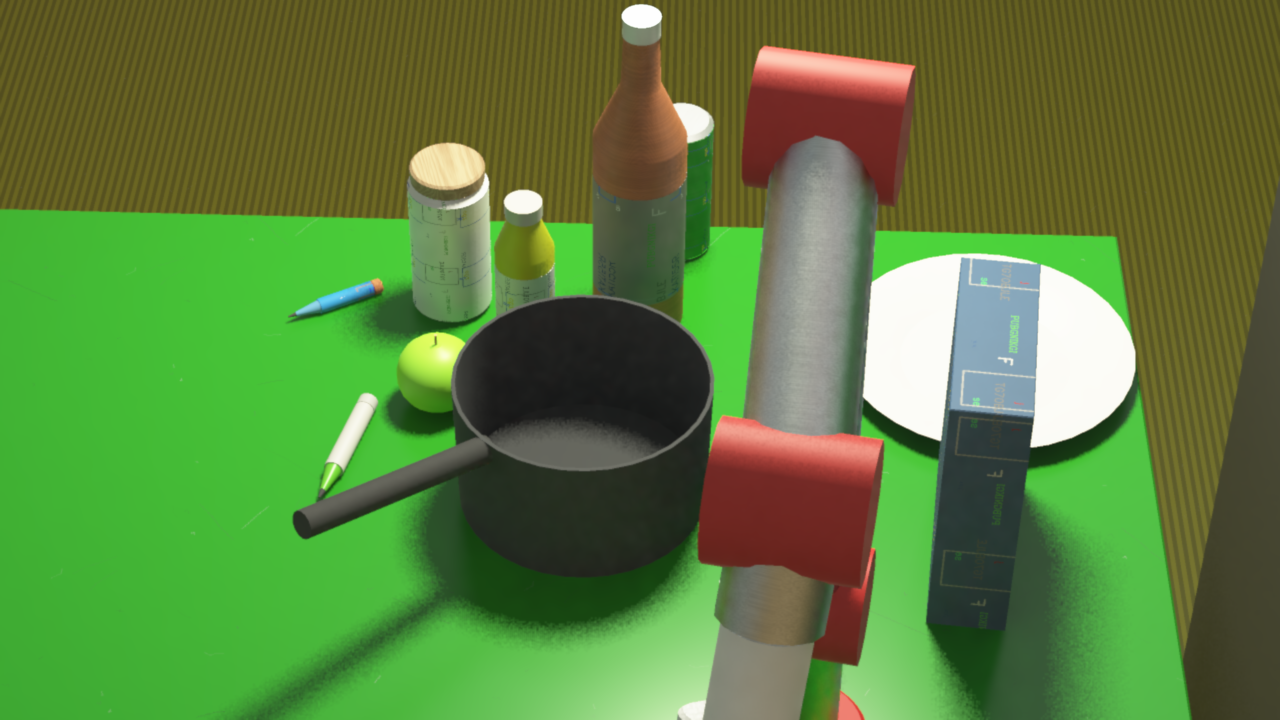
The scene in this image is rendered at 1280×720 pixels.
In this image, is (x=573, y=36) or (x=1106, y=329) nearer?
(x=1106, y=329)

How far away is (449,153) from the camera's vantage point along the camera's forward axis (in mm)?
2349

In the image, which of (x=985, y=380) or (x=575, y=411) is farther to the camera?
(x=575, y=411)

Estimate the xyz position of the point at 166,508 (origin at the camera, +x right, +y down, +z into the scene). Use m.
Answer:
(-0.368, 0.115, 2.245)

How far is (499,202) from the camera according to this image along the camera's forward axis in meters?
3.903

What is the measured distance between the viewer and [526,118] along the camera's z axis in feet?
13.270

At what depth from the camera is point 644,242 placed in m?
2.327

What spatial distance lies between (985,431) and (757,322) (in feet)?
1.604

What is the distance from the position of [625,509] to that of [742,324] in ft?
1.033

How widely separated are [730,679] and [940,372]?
851mm

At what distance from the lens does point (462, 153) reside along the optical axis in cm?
234.9

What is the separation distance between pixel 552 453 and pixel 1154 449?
144.5 centimetres

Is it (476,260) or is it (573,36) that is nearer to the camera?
(476,260)

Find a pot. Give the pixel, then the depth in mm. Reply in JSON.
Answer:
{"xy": [571, 415], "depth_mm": 2324}

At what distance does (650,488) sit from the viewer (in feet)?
7.050

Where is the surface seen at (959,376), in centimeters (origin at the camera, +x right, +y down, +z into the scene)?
(22.6, 1.2, 204.4)

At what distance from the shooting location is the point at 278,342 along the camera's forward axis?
2393 mm

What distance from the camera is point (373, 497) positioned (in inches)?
81.48
